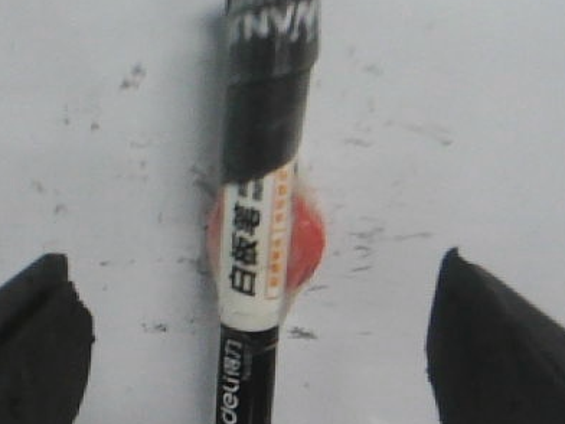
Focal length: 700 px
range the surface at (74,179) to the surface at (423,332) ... 10.2cm.
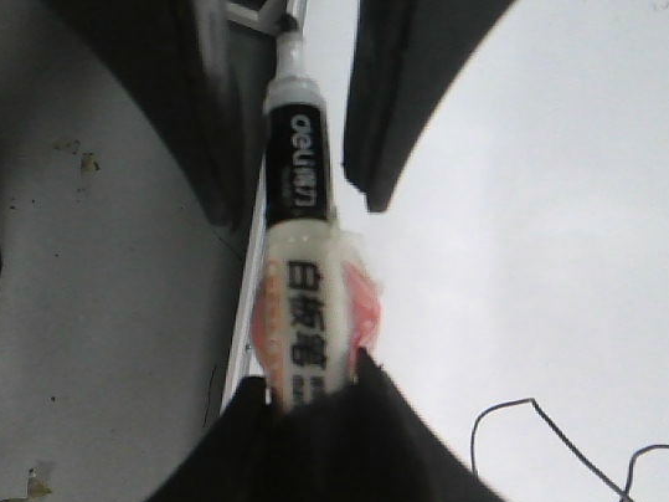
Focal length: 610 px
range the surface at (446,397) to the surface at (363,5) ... 28.8cm.
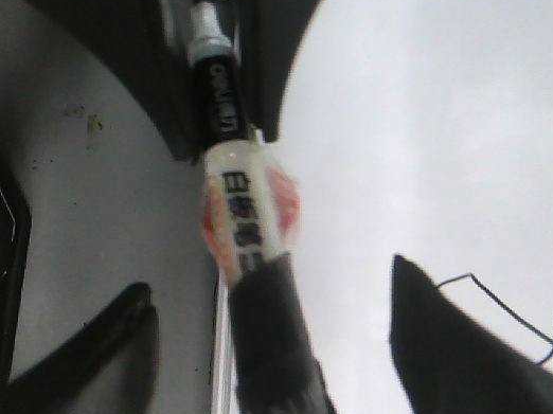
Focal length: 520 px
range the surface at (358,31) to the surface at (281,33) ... 28.8cm.
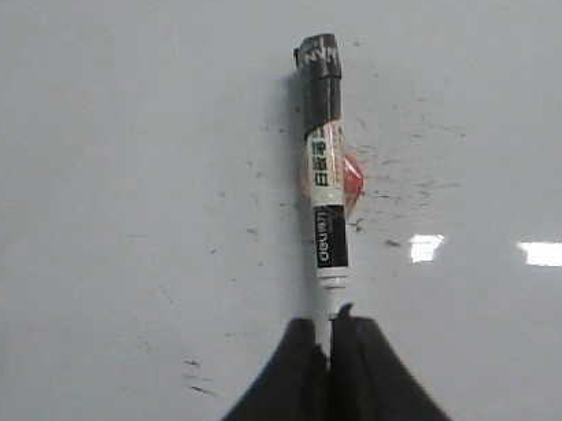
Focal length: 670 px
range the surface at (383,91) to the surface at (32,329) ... 20.4cm.
